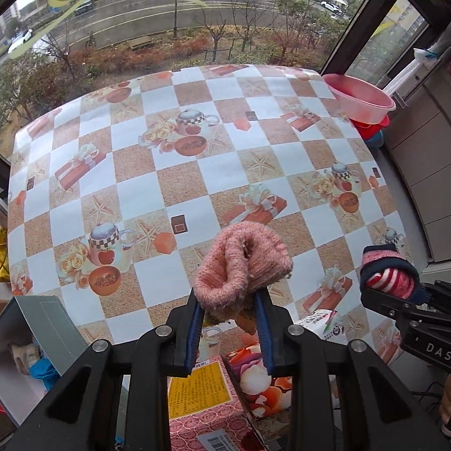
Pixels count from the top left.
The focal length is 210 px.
1. How wide should I open the fingers to get around the pink sock at (241, 267)? In centimetres, please. Tell me briefly.
3.2 cm
2. closer to camera: the table at (199, 180) or the pink sock at (241, 267)? Tell me briefly.
The pink sock is closest.
3. how long is the pink sock at (241, 267) actually, not in the image
In centimetres, please. Tell me briefly.
5.2 cm end to end.
